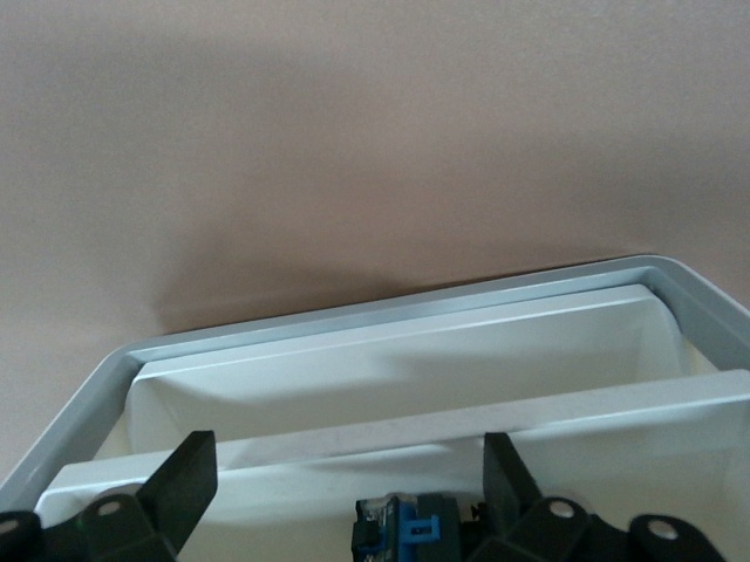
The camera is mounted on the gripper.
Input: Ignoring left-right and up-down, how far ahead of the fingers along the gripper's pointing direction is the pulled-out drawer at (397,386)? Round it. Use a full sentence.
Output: The forward distance from the fingertips along the approach axis to the pulled-out drawer at (397,386) is 0.06 m.
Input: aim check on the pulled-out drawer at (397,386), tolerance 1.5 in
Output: Yes.
